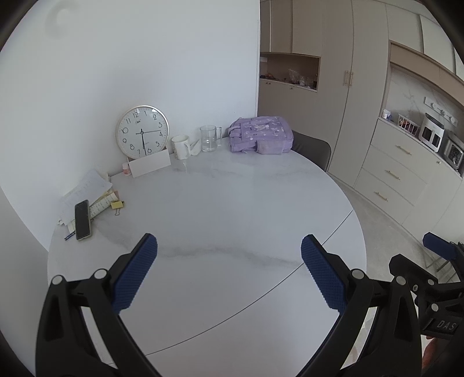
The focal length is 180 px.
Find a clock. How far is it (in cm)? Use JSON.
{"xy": [141, 131], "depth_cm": 71.9}
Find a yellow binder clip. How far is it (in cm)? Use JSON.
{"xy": [117, 204], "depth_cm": 58.3}
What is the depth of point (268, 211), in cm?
59.0
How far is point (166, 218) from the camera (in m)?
0.567
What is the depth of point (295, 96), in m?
1.984
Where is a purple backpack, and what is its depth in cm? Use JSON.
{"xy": [261, 139], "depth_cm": 84.7}
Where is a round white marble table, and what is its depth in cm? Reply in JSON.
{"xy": [220, 209], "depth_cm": 59.9}
